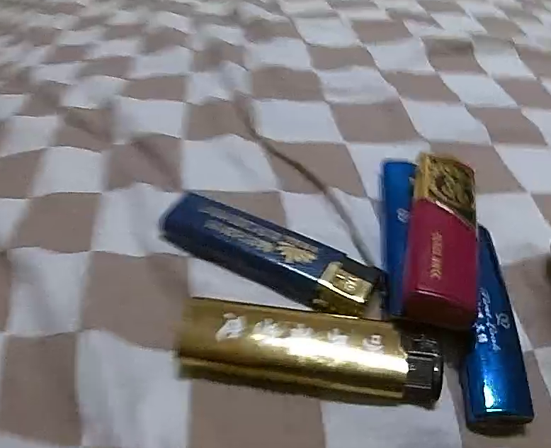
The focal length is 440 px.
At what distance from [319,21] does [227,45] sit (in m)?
0.08

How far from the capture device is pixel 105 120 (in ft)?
0.75

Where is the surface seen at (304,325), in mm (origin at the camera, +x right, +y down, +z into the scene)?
(9, 30, 126)

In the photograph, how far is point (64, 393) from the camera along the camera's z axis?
0.12 m

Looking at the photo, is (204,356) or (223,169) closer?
(204,356)

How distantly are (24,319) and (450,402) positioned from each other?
0.506 ft

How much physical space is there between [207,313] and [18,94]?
0.25 meters

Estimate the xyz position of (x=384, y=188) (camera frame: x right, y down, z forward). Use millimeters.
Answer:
(42, -15, 167)

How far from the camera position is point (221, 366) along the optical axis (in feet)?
0.40

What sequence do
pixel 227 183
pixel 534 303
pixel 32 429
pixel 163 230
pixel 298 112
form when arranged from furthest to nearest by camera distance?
pixel 298 112 → pixel 227 183 → pixel 163 230 → pixel 534 303 → pixel 32 429

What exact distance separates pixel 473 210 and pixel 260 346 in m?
0.09

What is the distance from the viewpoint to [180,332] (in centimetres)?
12.7

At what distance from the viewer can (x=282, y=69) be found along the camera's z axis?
10.06 inches

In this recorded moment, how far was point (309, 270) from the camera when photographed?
0.472ft

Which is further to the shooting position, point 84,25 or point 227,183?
point 84,25

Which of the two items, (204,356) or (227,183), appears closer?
(204,356)

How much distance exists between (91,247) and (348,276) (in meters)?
0.10

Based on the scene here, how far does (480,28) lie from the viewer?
11.99 inches

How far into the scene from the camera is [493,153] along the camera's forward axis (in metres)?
0.20

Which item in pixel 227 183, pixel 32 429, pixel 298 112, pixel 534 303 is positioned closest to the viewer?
pixel 32 429

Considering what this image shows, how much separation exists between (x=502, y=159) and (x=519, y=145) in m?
0.02

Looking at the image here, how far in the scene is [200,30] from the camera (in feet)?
1.01

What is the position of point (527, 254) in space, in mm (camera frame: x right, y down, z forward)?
(101, 7, 154)
